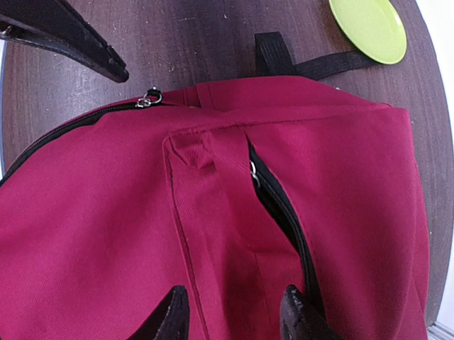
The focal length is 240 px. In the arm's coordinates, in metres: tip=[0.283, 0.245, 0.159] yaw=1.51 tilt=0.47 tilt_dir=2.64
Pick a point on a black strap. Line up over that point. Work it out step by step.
Black strap: pixel (273, 60)
Where the gripper would land: (218, 262)
Gap right in the image ≈ 0.069 m
Gap up in the image ≈ 0.165 m
Image right, in the arm's axes = (cos(yaw), sin(yaw)) = (cos(1.51), sin(1.51)) = (0.061, 0.998)
Image up, in the arm's axes = (-sin(yaw), cos(yaw)) = (-0.998, 0.061)
Move = gap right × image right + gap up × image up = 0.069 × (0.061, 0.998) + 0.165 × (-0.998, 0.061) = (-0.160, 0.079) m
Target = tip + move = (0.283, 0.245) + (-0.160, 0.079) = (0.123, 0.324) m
Distance to move = √((-0.160)² + 0.079²) = 0.178 m
Already lined up (within 0.02 m)? 0.178 ≥ 0.02, so no
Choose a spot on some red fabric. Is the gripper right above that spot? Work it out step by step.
Red fabric: pixel (136, 205)
Where the gripper would land: (218, 262)
Gap right in the image ≈ -0.045 m
Gap up in the image ≈ 0.035 m
Image right, in the arm's axes = (cos(yaw), sin(yaw)) = (cos(1.51), sin(1.51)) = (0.061, 0.998)
Image up, in the arm's axes = (-sin(yaw), cos(yaw)) = (-0.998, 0.061)
Move = gap right × image right + gap up × image up = -0.045 × (0.061, 0.998) + 0.035 × (-0.998, 0.061) = (-0.038, -0.043) m
Target = tip + move = (0.283, 0.245) + (-0.038, -0.043) = (0.245, 0.202) m
Distance to move = √((-0.038)² + (-0.043)²) = 0.057 m
Lined up (within 0.02 m)? 0.057 ≥ 0.02, so no
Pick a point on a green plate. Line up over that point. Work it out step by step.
Green plate: pixel (371, 23)
Where the gripper would land: (218, 262)
Gap right in the image ≈ 0.243 m
Gap up in the image ≈ 0.270 m
Image right, in the arm's axes = (cos(yaw), sin(yaw)) = (cos(1.51), sin(1.51)) = (0.061, 0.998)
Image up, in the arm's axes = (-sin(yaw), cos(yaw)) = (-0.998, 0.061)
Move = gap right × image right + gap up × image up = 0.243 × (0.061, 0.998) + 0.270 × (-0.998, 0.061) = (-0.255, 0.259) m
Target = tip + move = (0.283, 0.245) + (-0.255, 0.259) = (0.028, 0.504) m
Distance to move = √((-0.255)² + 0.259²) = 0.363 m
Already lined up (within 0.02 m)? 0.363 ≥ 0.02, so no
